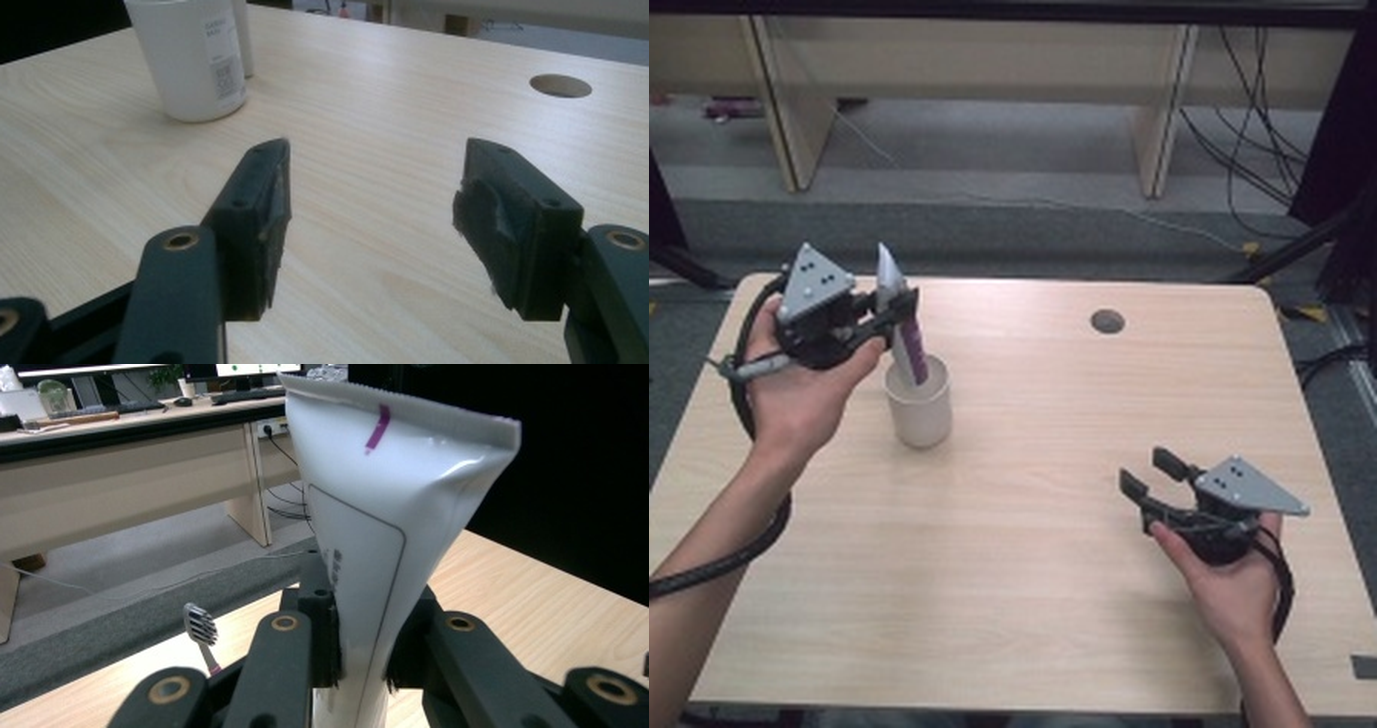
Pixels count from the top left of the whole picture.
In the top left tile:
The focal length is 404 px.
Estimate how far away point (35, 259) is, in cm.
21.1
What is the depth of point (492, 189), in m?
0.09
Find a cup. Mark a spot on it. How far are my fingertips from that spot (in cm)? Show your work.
Where the fingertips would meet: at (371, 165), depth ≈ 11.2 cm
Cup: at (185, 40), depth ≈ 28.2 cm
Forward = object depth - fingertip depth = 28.2 - 11.2 = 17.0 cm
Right of the fingertips ≈ -11.7 cm
Down from the fingertips ≈ -7.9 cm
Straight-line distance = √(forward² + right² + down²) = √(17.0² + (-11.7)² + (-7.9)²) = 22.1 cm
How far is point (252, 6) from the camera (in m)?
0.64
